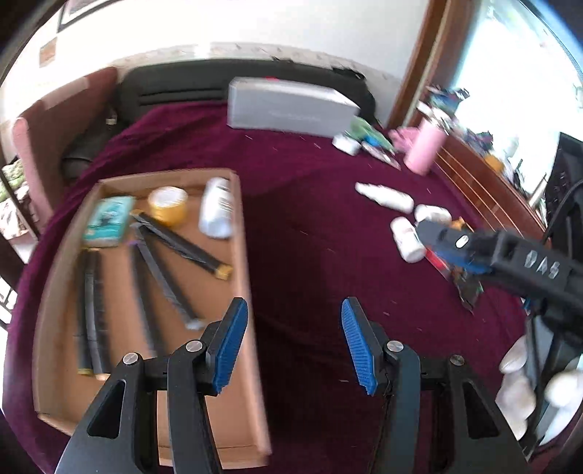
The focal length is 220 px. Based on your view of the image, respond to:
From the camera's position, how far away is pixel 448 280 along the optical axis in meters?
0.266

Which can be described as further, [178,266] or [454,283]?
[454,283]

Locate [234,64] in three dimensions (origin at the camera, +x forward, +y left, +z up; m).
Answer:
(1.017, 0.361, 1.129)

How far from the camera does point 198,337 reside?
163 millimetres

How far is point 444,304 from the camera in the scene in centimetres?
23.9

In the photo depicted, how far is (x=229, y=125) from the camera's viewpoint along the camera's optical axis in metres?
0.427

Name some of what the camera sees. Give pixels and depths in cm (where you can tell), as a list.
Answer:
- pink flask (423, 150): 43.4 cm
- wooden board (485, 182)
- white bottle (218, 208): 22.0 cm
- open cardboard tray (241, 256): 18.8 cm
- small white tub (346, 143): 43.7 cm
- grey box (292, 109): 41.5 cm

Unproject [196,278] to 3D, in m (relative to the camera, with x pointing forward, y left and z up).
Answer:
(0.198, 0.091, -0.031)

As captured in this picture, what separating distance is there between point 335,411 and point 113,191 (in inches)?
14.08

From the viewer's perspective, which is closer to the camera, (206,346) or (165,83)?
(206,346)

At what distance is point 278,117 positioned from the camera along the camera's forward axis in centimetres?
42.5

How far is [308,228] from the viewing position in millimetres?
276

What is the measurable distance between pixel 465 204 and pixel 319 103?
0.438m

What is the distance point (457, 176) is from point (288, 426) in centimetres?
122.3

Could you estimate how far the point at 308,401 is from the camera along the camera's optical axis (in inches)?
5.86

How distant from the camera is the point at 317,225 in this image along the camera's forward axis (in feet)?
0.930

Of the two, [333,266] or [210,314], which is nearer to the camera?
[210,314]

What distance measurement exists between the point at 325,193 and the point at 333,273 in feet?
0.472
